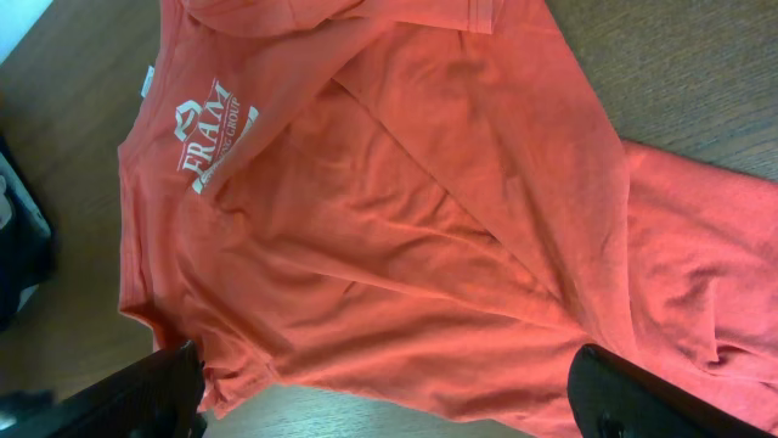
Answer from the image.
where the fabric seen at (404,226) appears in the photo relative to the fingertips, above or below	above
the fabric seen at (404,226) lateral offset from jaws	0.5 inches to the right
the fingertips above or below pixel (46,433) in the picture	above
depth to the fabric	12.4 inches
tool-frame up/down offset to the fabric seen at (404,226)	2.6 inches down
